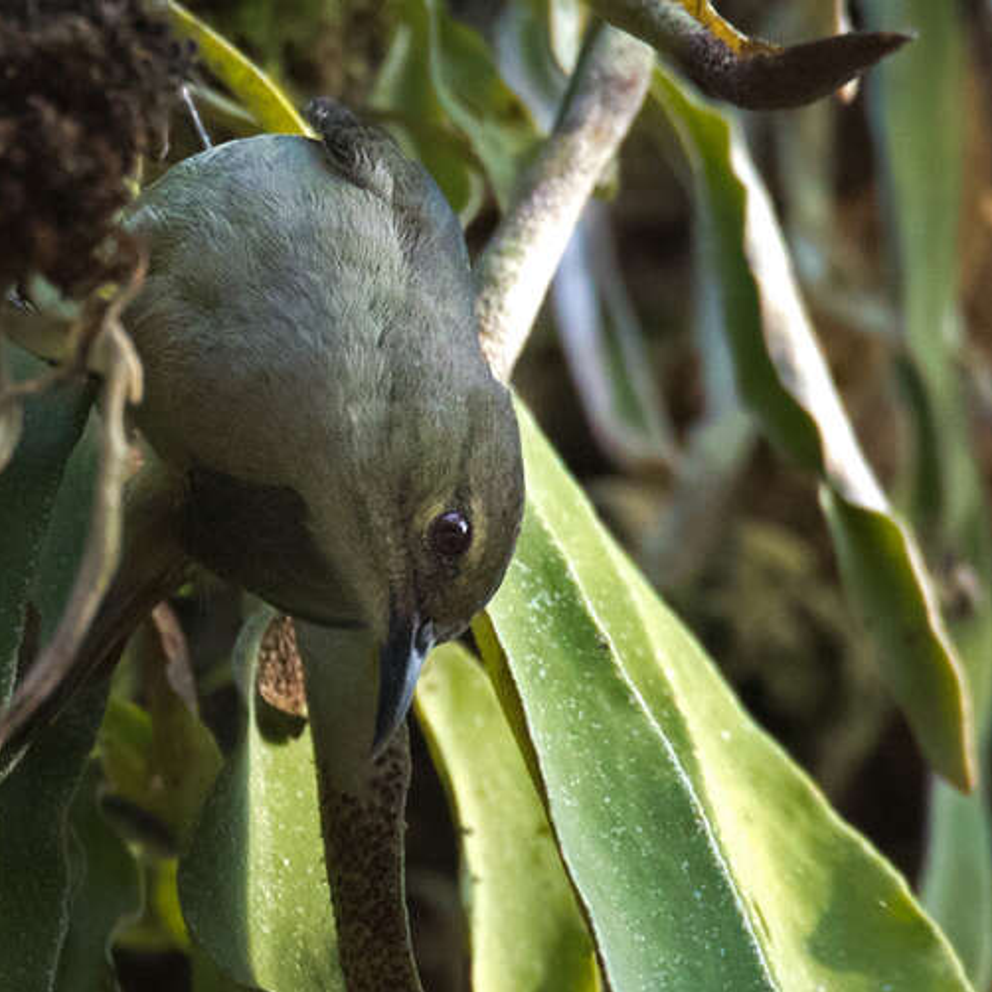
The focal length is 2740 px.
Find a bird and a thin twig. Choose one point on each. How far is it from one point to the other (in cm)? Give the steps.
Bird: pixel (315, 402), depth ≈ 27.1 cm
Thin twig: pixel (99, 524), depth ≈ 22.1 cm
Difference across the image ≈ 2.3 cm
Depth difference = 27.1 − 22.1 = 5.0 cm
Total distance = √(difference across the image² + depth difference²) = √(2.3² + 5.0²) = 5.5 cm
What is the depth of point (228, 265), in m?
0.28
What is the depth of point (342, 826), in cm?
29.3
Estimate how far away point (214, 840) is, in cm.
29.3
